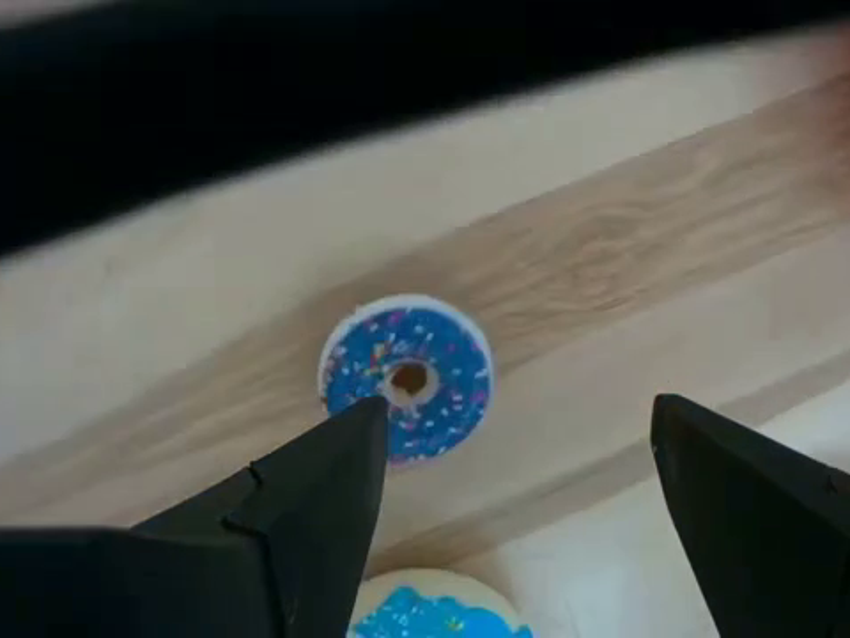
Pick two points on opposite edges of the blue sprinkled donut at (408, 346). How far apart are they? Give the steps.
Physical size ≈ 4.9 cm
Edges: (345, 319), (473, 428)
Size in pixels = √((473 − 345)² + (428 − 319)²) = 168 px
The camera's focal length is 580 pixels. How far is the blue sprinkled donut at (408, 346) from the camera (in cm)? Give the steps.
Distance = focal length × physical size / size in pixels = 580 × 4.9 / 168 = 16.9 cm
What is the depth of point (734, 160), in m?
0.177
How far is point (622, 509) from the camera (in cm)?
21.0
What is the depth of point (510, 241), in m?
0.176
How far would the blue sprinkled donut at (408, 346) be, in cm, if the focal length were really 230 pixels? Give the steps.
Distance = focal length × physical size / size in pixels = 230 × 4.9 / 168 = 6.7 cm
